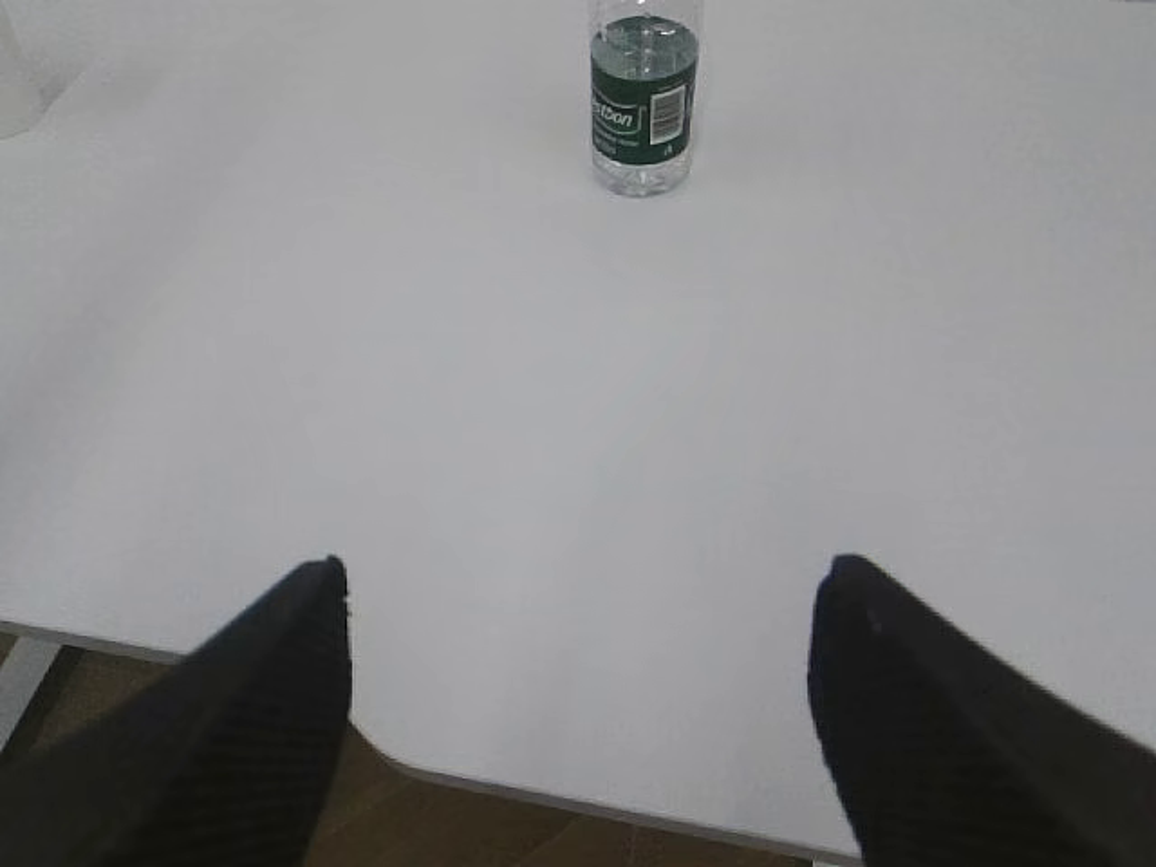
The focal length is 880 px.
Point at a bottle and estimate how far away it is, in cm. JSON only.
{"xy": [642, 102], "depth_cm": 46.9}
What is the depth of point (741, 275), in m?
0.483
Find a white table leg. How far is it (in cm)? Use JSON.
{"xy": [24, 687], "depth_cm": 106.8}
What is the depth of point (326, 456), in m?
0.416
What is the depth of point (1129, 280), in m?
0.472
